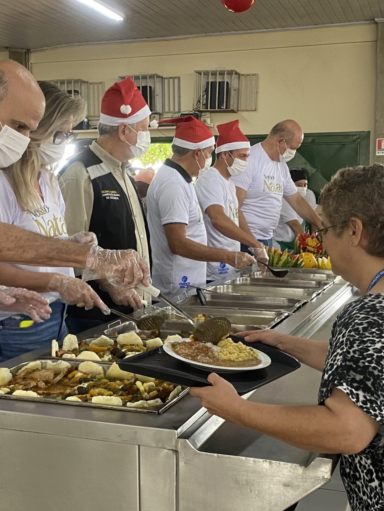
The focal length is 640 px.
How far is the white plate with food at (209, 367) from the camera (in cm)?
159.5
